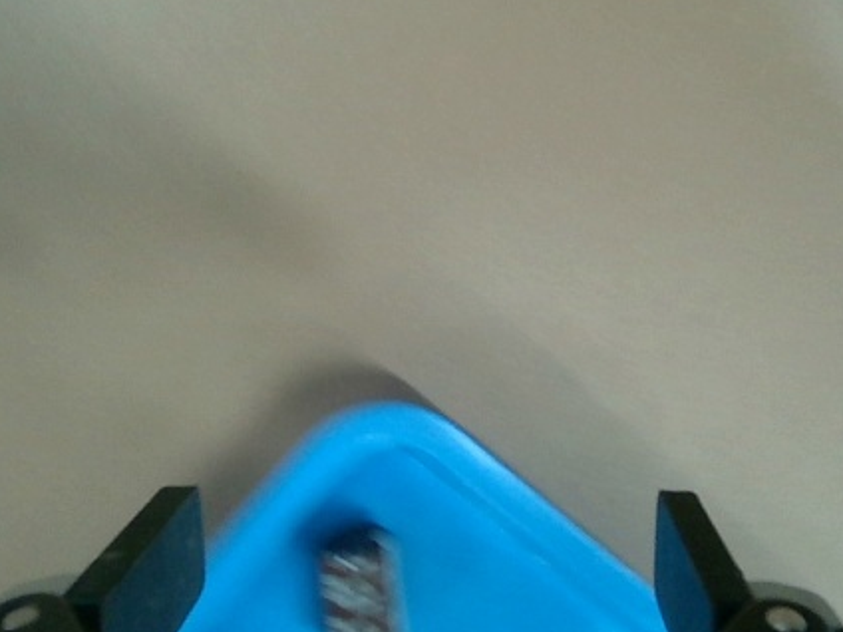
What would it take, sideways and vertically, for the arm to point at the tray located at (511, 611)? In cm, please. Right: 2.4 cm and down: 10.5 cm.
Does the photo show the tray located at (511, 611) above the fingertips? No.
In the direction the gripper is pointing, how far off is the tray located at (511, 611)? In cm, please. 14.6 cm.
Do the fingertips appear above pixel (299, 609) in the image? Yes.
